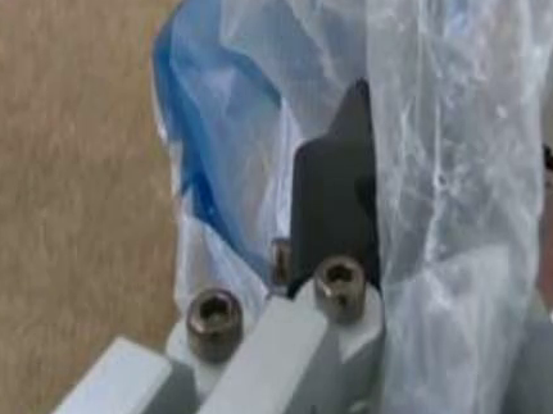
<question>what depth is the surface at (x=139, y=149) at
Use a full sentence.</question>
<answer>From the lens, the surface at (x=139, y=149) is about 18.8 in away.</answer>
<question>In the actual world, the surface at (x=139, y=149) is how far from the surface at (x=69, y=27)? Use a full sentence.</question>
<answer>A straight line from the surface at (x=139, y=149) to the surface at (x=69, y=27) would be 3.9 in long.</answer>
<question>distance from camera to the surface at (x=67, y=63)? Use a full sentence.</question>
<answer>The picture puts the surface at (x=67, y=63) at a depth of 19.3 in.</answer>
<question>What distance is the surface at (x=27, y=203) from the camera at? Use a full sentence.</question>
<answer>The surface at (x=27, y=203) appears at a camera distance of 17.7 in.</answer>
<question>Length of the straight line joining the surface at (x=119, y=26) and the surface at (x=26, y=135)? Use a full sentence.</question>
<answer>The distance from the surface at (x=119, y=26) to the surface at (x=26, y=135) is 4.0 in.</answer>
